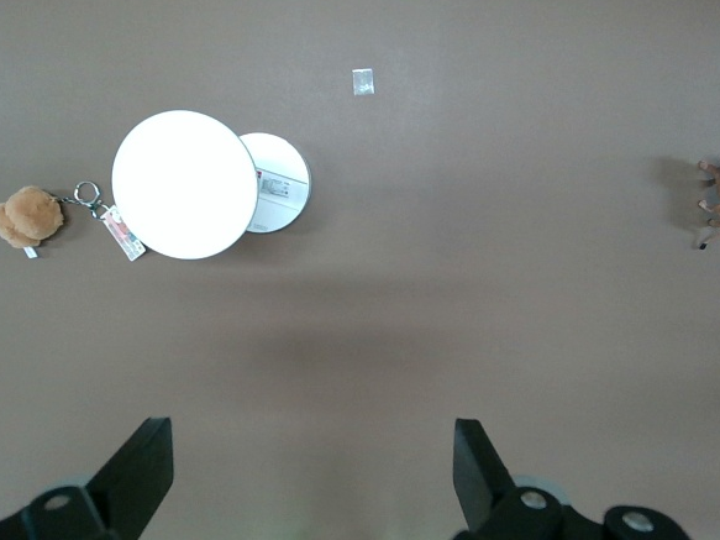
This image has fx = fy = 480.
the disc at (187, 185) in-plane TCP correction:
Left by 11.3cm, up by 9.3cm
TCP approach distance the disc at (187, 185):
21.8cm
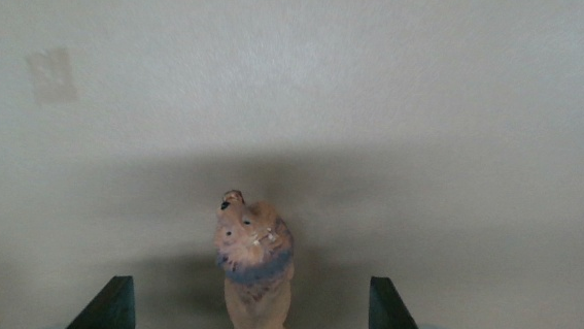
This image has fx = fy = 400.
the lion statue at (254, 281) in-plane TCP correction:
Right by 0.1cm, up by 0.4cm
